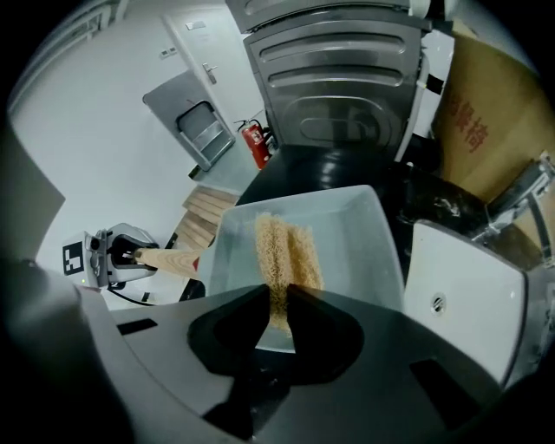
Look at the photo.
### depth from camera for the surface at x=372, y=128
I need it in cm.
Estimated at 33.0 cm.

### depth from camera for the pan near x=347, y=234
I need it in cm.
Estimated at 15.1 cm.

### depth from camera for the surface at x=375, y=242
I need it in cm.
Estimated at 11.8 cm.

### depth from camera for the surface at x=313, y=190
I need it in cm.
Estimated at 20.3 cm.

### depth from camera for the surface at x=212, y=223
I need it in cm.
Estimated at 119.4 cm.

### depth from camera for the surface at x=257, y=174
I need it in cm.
Estimated at 25.8 cm.

